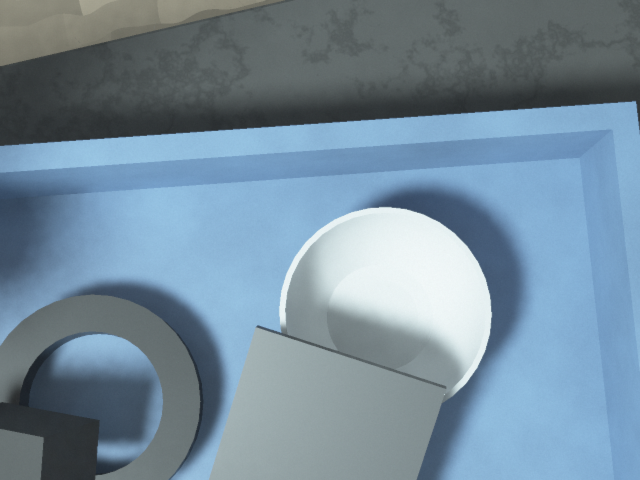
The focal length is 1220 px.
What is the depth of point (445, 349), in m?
0.666
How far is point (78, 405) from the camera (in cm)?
67.0
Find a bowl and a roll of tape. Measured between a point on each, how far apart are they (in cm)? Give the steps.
Bowl: at (391, 295), depth ≈ 67.8 cm
Roll of tape: at (139, 332), depth ≈ 65.2 cm
Gap in the image plane ≈ 13.8 cm
Depth gap = 67.8 - 65.2 = 2.6 cm
Straight-line distance = √(gap in the image plane² + depth gap²) = √(13.8² + 2.6²) = 14.0 cm
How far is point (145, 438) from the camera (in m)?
0.668
